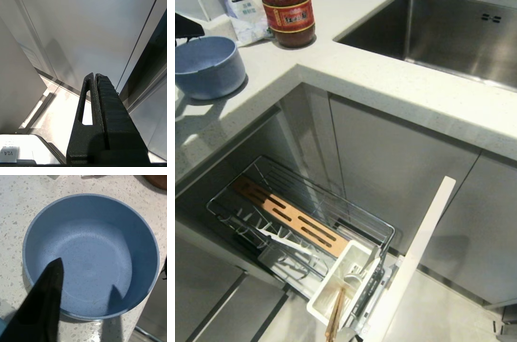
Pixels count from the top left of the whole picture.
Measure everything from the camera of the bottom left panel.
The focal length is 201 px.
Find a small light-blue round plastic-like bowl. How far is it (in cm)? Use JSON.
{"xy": [90, 255], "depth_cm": 22.8}
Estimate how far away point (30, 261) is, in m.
0.183
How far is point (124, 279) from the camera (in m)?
0.224
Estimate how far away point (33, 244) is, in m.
0.190
